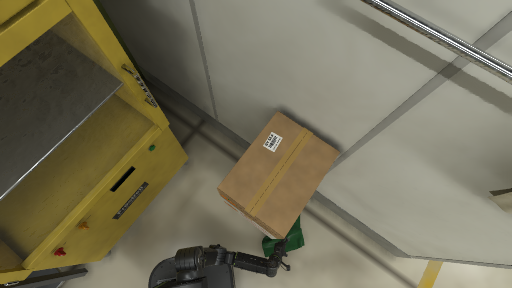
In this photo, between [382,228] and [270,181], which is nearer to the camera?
[270,181]

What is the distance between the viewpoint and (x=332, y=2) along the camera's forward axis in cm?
59.3

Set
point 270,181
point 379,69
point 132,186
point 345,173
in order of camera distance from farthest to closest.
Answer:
point 132,186 → point 345,173 → point 270,181 → point 379,69

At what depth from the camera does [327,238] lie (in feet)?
5.86

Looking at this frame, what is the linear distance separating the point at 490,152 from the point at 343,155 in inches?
19.94

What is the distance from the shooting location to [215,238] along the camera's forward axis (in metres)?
1.75

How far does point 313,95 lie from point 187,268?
82.4 cm

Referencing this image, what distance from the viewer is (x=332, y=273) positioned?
1718 millimetres

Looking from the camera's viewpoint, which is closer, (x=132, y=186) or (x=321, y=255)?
(x=132, y=186)

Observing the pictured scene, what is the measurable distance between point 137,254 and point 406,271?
1.72 metres

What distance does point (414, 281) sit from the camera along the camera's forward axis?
172.5 centimetres

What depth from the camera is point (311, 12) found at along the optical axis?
64.9 centimetres

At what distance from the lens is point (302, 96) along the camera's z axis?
960mm

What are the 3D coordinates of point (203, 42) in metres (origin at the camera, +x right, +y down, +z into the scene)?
(-0.212, -0.409, 1.093)

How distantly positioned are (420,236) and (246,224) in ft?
3.24

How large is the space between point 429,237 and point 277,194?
787 mm

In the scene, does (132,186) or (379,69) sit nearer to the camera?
(379,69)

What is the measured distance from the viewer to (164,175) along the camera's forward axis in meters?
1.65

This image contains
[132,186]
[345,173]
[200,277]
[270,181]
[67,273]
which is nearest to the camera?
[270,181]

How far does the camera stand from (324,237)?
70.41 inches

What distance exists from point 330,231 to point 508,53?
1530mm

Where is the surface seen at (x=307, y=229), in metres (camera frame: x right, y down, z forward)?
(0.342, 0.568, 1.800)

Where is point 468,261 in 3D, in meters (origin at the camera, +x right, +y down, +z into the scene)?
(0.925, 0.511, 1.179)
